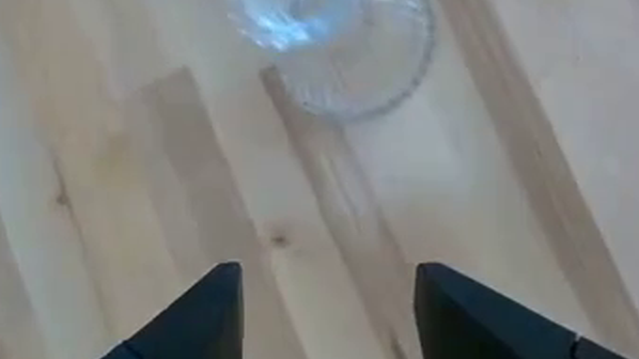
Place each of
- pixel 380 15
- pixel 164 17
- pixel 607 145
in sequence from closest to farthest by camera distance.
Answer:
pixel 607 145 < pixel 380 15 < pixel 164 17

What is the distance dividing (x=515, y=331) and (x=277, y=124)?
0.668 ft

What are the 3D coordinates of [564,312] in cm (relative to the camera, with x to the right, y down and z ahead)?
(9.4, 5.2, 24.1)

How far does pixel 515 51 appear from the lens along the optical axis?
246 mm

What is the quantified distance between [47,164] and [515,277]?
23.1cm

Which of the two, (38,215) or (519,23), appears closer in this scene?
(519,23)

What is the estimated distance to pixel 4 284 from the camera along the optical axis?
0.315 metres

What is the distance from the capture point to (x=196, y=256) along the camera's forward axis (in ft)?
0.931

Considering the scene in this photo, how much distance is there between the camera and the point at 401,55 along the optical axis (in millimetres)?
258

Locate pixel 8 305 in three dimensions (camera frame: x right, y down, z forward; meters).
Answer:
(-0.166, 0.067, 0.314)

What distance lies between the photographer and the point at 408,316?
257 millimetres

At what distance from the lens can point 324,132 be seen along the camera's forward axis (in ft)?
0.876

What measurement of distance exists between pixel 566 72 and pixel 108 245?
0.722 feet

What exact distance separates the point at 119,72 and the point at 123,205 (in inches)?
2.58

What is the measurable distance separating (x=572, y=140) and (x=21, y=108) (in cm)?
26.4

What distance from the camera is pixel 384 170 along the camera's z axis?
0.852ft

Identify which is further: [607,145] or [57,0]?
[57,0]

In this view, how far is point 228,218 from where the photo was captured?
27.9 cm

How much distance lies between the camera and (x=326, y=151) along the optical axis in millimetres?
267

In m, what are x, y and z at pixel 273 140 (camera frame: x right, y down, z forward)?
(-0.021, -0.018, 0.273)

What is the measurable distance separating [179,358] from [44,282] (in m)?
0.273

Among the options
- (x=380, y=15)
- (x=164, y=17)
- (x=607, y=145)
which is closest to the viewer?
(x=607, y=145)
